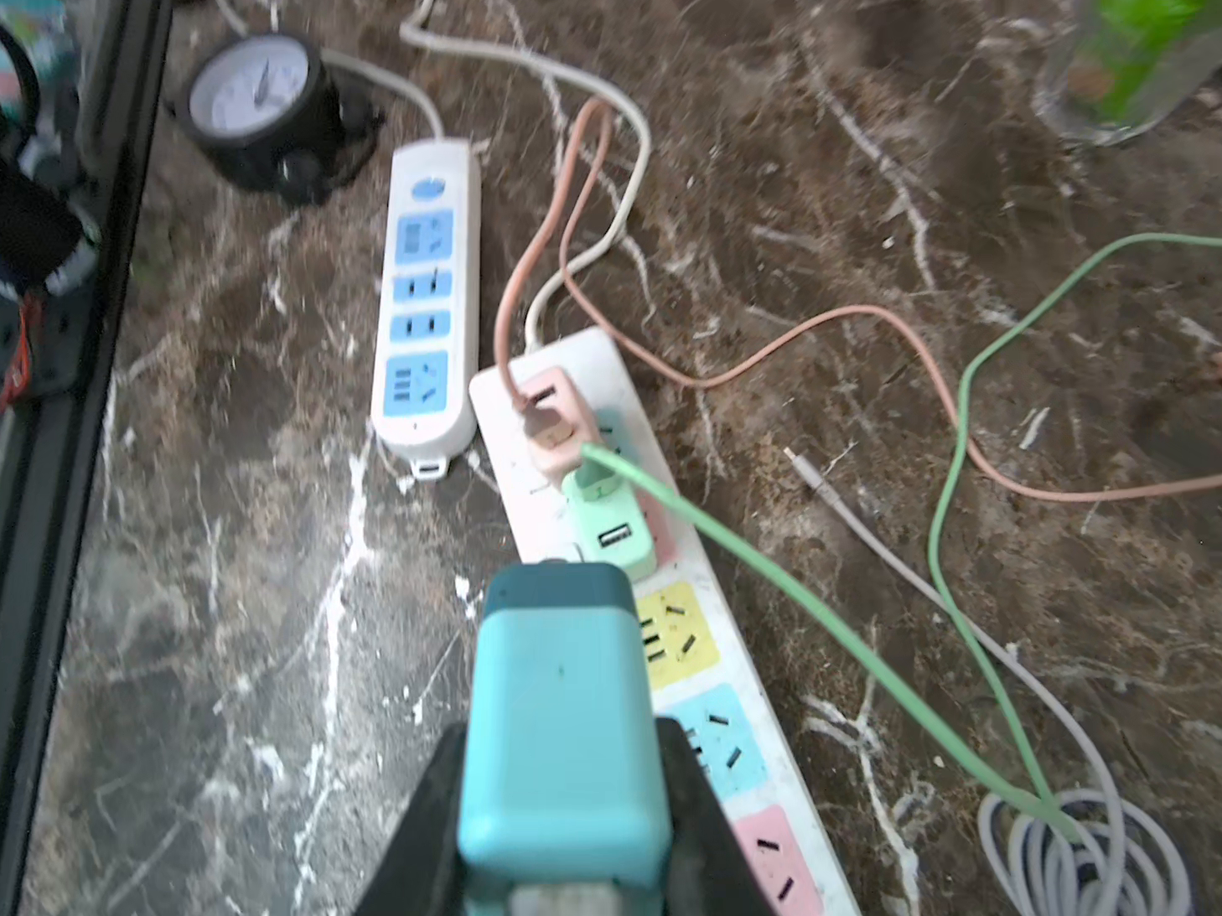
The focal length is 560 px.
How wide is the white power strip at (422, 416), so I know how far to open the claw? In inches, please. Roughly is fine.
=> My estimate is 2 inches.
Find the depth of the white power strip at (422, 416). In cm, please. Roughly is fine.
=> Looks like 29 centimetres.
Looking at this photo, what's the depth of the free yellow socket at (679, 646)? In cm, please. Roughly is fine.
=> Close to 24 centimetres.
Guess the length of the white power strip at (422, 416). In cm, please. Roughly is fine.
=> Probably 20 centimetres.
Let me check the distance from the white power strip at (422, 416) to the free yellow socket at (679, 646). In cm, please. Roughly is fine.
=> approx 16 centimetres
